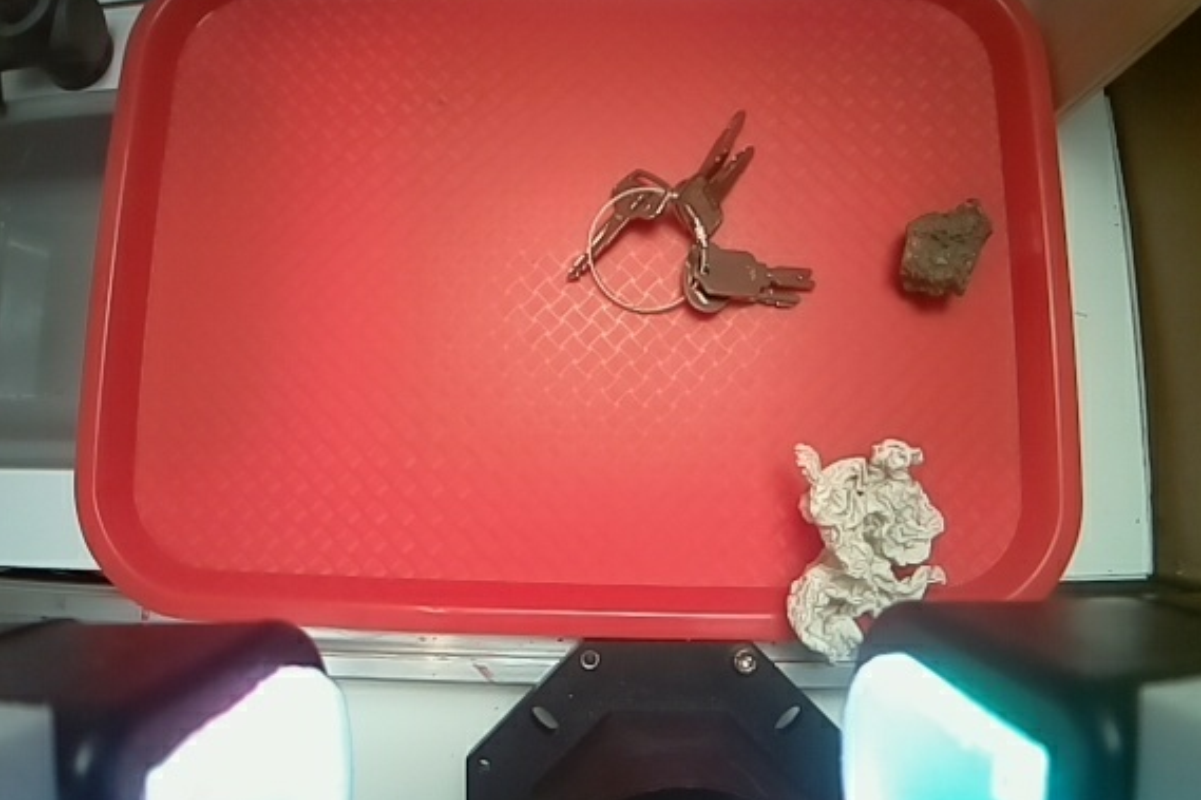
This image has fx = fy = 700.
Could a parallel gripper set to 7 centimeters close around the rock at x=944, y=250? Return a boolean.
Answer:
True
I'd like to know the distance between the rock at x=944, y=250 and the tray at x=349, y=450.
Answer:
Roughly 25.6 centimeters in a straight line.
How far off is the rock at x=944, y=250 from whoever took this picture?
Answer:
Roughly 27.2 centimeters.
